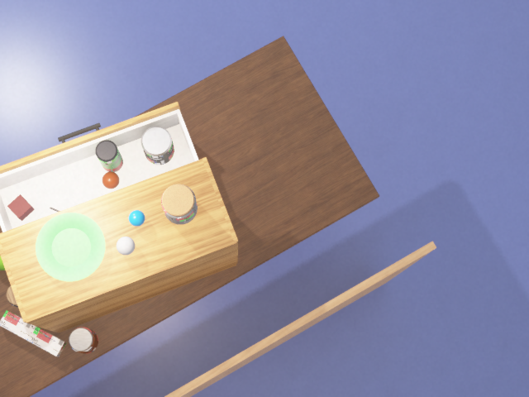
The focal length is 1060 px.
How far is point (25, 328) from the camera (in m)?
2.833
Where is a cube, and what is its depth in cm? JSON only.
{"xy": [21, 208], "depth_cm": 257.6}
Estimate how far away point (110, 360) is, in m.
3.553
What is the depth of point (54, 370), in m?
2.855
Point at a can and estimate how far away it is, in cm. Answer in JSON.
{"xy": [157, 145], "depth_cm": 254.3}
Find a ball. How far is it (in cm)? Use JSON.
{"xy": [126, 246], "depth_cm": 242.1}
